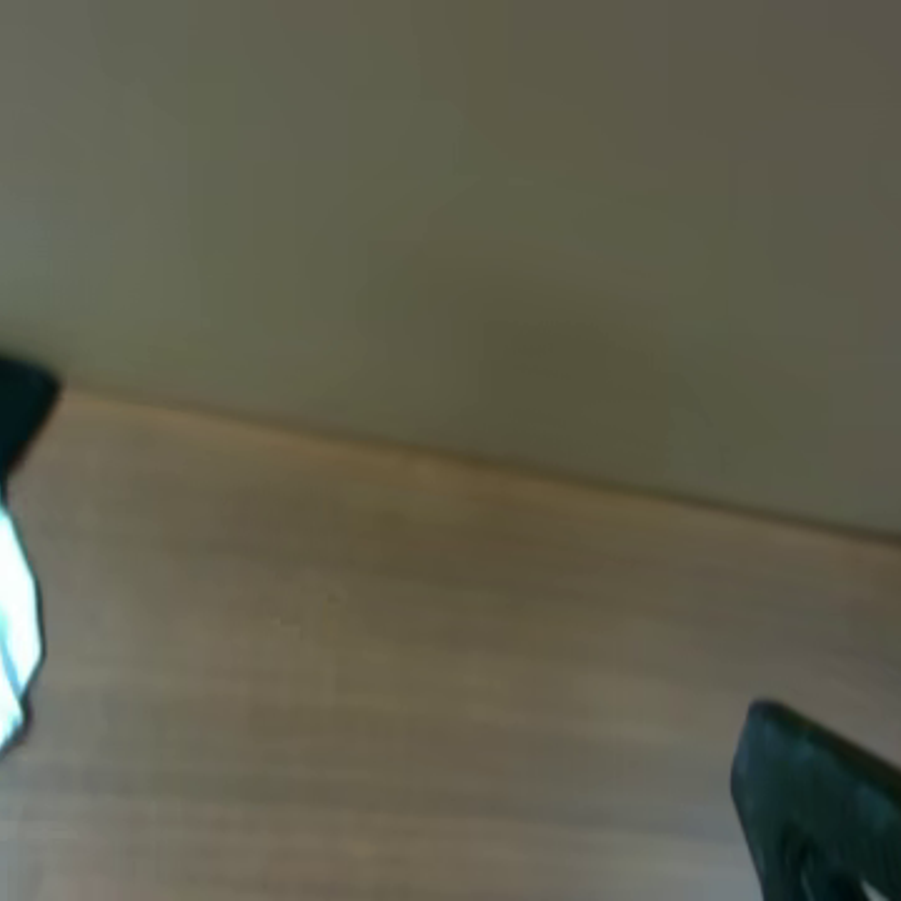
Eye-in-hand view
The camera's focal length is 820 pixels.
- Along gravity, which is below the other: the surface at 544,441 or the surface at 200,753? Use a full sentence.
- The one that's lower is the surface at 200,753.
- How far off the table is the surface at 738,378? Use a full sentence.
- Measured up from the table, the surface at 738,378 is at 14.6 cm.
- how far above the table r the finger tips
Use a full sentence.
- The fingertips are 37.1 cm off the table.
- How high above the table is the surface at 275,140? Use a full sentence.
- Measured up from the table, the surface at 275,140 is at 24.0 cm.
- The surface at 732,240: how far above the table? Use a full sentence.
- The surface at 732,240 is 24.3 cm above the table.
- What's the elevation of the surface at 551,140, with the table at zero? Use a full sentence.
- Measured up from the table, the surface at 551,140 is at 27.2 cm.
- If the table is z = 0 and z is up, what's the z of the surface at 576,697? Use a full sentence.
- The surface at 576,697 is 0.0 cm above the table.
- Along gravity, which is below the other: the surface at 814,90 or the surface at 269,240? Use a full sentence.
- Of the surface at 814,90 and the surface at 269,240, the surface at 269,240 is lower.
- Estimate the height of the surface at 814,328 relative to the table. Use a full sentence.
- The surface at 814,328 is 19.8 cm above the table.
